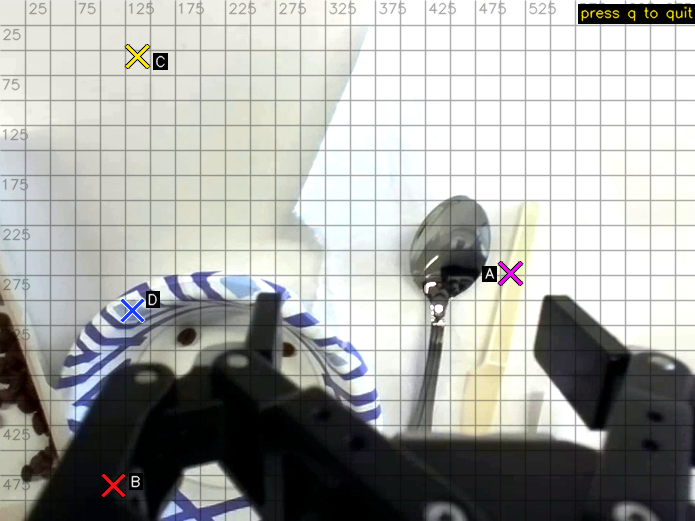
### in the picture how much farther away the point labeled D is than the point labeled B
The distance from the camera to the point labeled D exceeds that to the point labeled B by 14.5 cm.

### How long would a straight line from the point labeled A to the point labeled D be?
The segment joining the point labeled A and the point labeled D has a length of 17.3 cm.

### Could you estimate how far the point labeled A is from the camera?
Along the camera's viewing axis, the point labeled A is 25.7 cm out.

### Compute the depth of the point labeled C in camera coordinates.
From the viewpoint of this photo, the point labeled C is 23.1 cm away.

